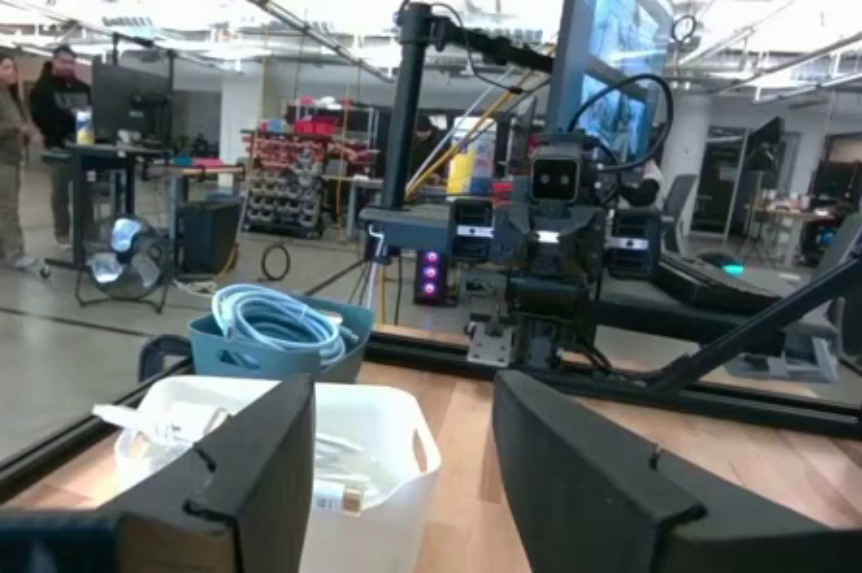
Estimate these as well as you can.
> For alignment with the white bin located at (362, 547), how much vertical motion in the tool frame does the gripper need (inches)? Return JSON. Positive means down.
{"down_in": 8.5}
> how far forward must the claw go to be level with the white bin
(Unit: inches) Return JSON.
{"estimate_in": 7.8}
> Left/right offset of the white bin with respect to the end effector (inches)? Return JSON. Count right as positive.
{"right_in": -0.1}
